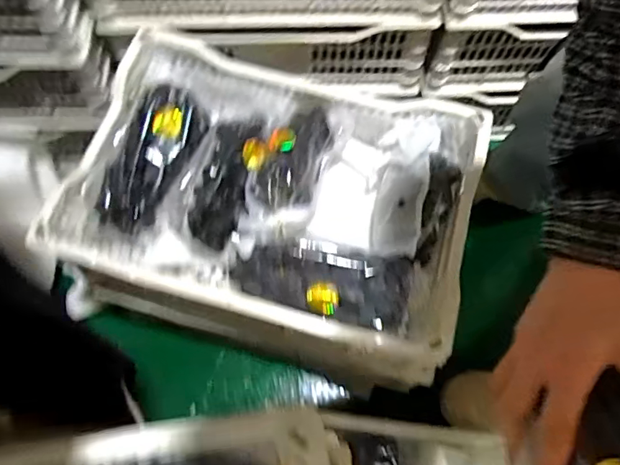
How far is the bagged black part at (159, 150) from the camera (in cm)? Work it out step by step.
Edges: (187, 92), (110, 224)
Real size ≈ 21.7 cm
Size in pixels = √((187 - 110)² + (224 - 92)²) = 153 px
Focal length ≈ 490 px
Distance = focal length · real size / size in pixels = 490 · 21.7 / 153 = 69.5 cm
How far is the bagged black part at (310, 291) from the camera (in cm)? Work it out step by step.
Edges: (230, 267), (408, 300)
Real size ≈ 23.2 cm
Size in pixels = √((408 - 230)² + (300 - 267)²) = 181 px
Distance = focal length · real size / size in pixels = 490 · 23.2 / 181 = 62.8 cm
